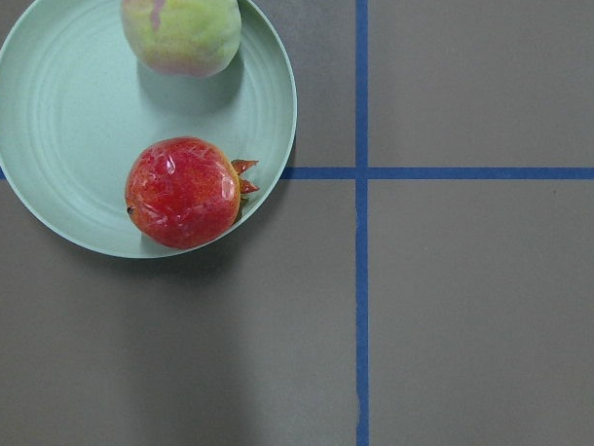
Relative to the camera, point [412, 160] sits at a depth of 0.375 m.
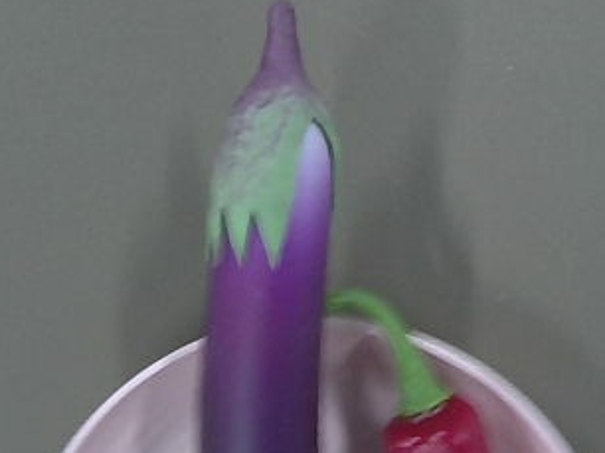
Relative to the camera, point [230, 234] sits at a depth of 0.272 m.
